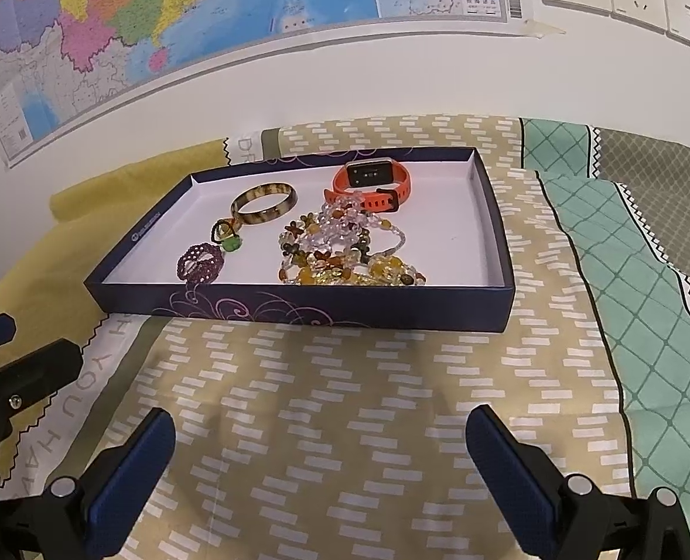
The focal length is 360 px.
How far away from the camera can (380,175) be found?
311 mm

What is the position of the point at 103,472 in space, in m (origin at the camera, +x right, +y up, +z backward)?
(-0.058, -0.046, -0.063)

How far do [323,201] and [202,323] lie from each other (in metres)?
0.150

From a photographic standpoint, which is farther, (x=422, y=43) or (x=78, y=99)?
(x=78, y=99)

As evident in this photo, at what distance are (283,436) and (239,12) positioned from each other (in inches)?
16.53

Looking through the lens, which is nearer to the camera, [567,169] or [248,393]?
[248,393]

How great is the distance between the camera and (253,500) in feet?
0.417

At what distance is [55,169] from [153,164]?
0.916 feet

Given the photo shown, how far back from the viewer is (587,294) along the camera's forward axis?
0.183 metres

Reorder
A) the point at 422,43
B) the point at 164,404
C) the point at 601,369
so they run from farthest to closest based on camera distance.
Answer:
the point at 422,43 → the point at 164,404 → the point at 601,369

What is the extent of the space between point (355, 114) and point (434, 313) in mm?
288

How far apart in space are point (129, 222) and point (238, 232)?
0.197 m

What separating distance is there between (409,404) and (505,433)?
0.071 meters

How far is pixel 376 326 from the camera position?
0.192m

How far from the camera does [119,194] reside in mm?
462

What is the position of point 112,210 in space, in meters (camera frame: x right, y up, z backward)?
(-0.341, 0.111, -0.447)

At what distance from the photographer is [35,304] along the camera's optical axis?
28.3cm

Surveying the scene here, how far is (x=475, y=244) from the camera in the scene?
0.236 meters

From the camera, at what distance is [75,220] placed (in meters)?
0.474

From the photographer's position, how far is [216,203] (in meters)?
0.344

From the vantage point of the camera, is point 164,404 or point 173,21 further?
point 173,21

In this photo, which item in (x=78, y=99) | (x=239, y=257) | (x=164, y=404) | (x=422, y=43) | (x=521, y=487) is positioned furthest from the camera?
(x=78, y=99)

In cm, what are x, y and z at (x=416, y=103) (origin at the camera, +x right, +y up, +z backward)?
(8.1, 19.4, -35.8)
